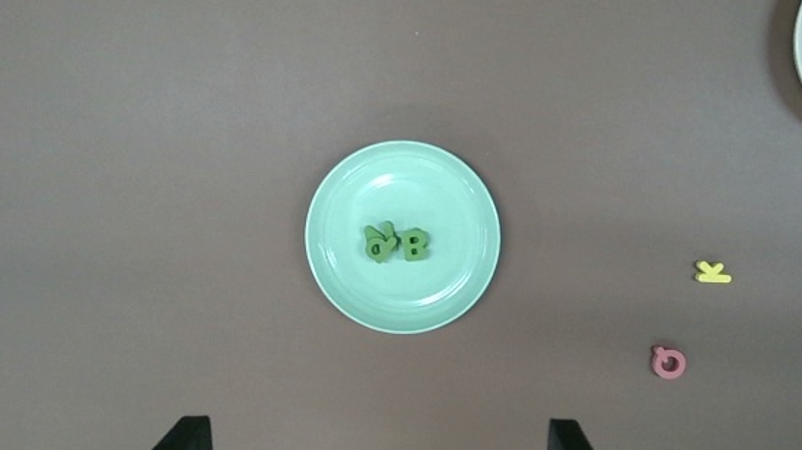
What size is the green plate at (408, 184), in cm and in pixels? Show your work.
Actual size ≈ 20.0 cm
Opposite edges: (305, 237), (499, 237)
Apparent size = 499 − 305 = 194 px
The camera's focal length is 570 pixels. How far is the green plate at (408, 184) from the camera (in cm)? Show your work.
Depth = focal length × actual size ÷ apparent size = 570 × 20.0 ÷ 194 = 58.8 cm
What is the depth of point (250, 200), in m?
0.612
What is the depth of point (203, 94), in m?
0.599
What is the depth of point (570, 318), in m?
0.613
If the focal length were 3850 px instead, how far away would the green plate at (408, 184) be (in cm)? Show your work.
Depth = focal length × actual size ÷ apparent size = 3850 × 20.0 ÷ 194 = 396.9 cm
